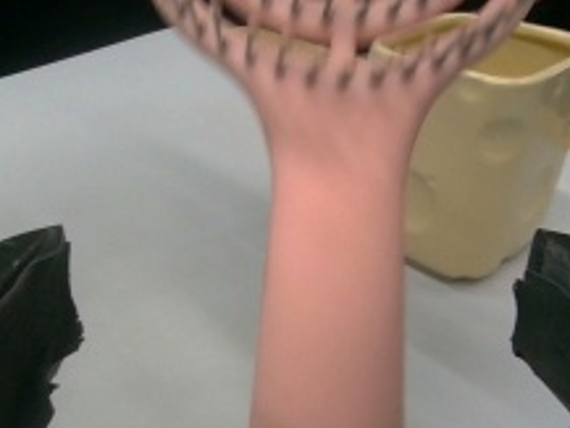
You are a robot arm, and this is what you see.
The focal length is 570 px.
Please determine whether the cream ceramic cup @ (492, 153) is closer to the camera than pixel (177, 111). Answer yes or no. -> Yes
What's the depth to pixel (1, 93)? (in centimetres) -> I'd say 51.2 cm.
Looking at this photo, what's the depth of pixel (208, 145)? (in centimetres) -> Estimated at 42.5 cm.
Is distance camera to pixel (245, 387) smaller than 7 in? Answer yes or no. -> No
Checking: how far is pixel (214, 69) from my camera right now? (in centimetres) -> Close to 55.3 cm.
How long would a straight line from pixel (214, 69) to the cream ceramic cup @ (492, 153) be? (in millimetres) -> Looks like 359 mm.
